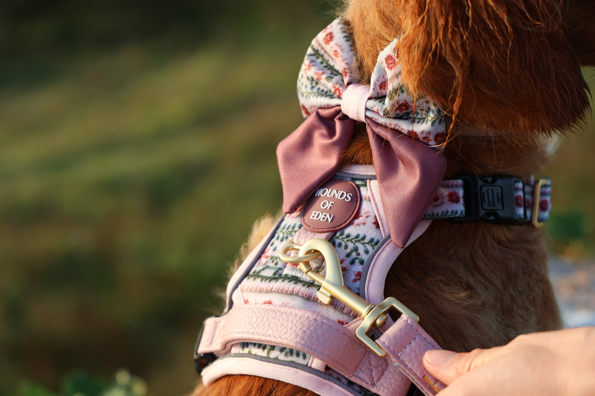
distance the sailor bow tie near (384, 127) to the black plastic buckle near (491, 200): 3.2 inches
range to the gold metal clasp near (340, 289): 15.6 inches
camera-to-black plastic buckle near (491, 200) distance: 17.1 inches
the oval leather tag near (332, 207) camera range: 17.0 inches
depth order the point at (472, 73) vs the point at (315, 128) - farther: the point at (315, 128)
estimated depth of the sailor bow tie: 16.8 inches
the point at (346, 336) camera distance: 15.6 inches
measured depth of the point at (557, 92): 15.2 inches
